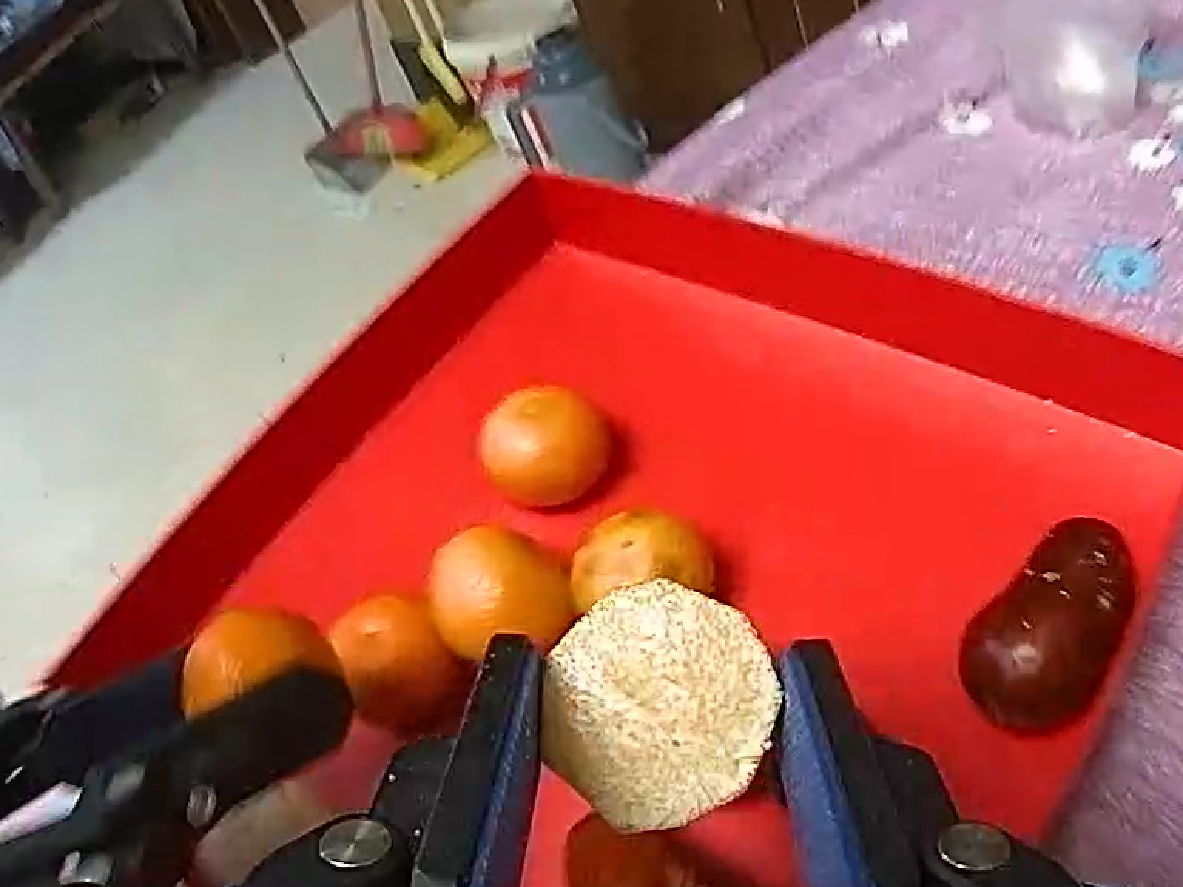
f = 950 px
(1) Is the beige round chunk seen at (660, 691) wider than 2 cm across?
Solution: Yes.
(2) For a robot that picked up the red tray seen at (875, 434), which way would it carry it to reach the beige round chunk, left or right in the frame?
Solution: left
(3) which direction in depth does the beige round chunk travel to get to the red tray seen at (875, 434): farther from the camera or closer to it?
Solution: farther
(4) For reaching the red tray seen at (875, 434), does the beige round chunk go up or down in the picture?
Solution: up
